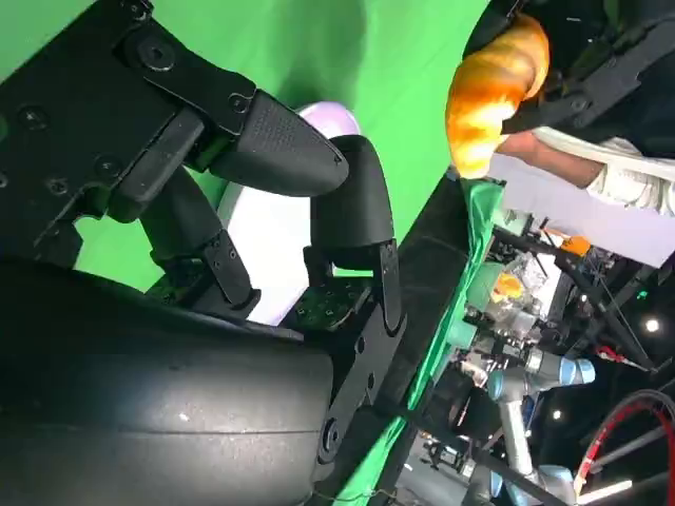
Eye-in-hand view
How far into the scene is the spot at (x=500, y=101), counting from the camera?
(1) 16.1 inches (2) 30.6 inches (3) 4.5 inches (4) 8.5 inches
4
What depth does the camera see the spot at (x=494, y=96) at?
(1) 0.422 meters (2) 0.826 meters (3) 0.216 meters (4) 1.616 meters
3
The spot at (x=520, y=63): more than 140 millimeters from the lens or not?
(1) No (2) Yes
2
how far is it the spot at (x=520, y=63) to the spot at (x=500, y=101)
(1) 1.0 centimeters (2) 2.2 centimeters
2
